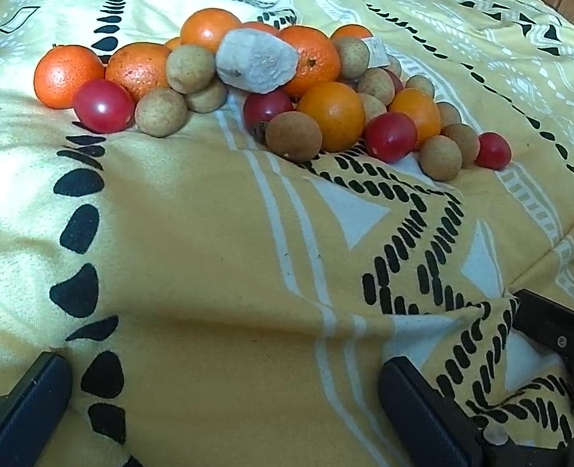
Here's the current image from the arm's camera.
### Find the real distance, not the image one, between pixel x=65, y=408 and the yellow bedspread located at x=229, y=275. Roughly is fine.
57 millimeters

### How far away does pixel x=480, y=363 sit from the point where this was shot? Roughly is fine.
113 millimeters

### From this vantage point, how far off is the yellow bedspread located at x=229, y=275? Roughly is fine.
102 millimeters

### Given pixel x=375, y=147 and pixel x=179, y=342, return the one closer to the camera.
Pixel x=179, y=342

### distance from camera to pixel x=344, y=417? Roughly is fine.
85 millimeters

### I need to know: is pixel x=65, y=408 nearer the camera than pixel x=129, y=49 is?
Yes

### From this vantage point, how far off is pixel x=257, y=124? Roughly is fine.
169 millimeters

